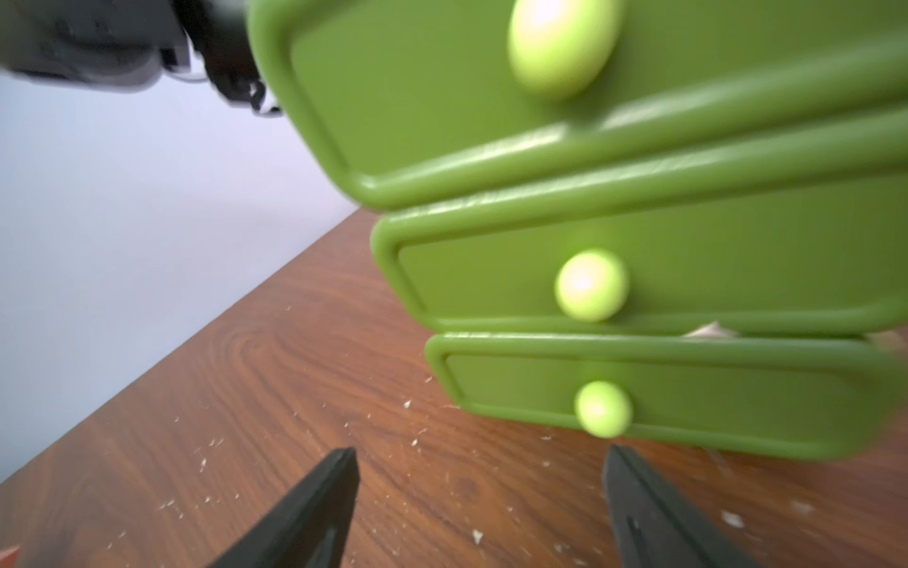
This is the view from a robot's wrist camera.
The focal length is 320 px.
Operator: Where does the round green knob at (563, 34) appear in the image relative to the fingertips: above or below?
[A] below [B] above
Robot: B
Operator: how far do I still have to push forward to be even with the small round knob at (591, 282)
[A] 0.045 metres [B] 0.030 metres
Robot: B
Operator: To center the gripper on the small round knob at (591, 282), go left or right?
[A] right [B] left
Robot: A
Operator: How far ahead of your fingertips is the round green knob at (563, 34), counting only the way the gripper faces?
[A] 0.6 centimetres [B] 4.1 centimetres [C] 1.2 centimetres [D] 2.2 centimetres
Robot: D
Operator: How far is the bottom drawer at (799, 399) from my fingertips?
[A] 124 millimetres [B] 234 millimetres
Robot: A
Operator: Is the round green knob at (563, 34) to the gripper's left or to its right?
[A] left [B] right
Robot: B
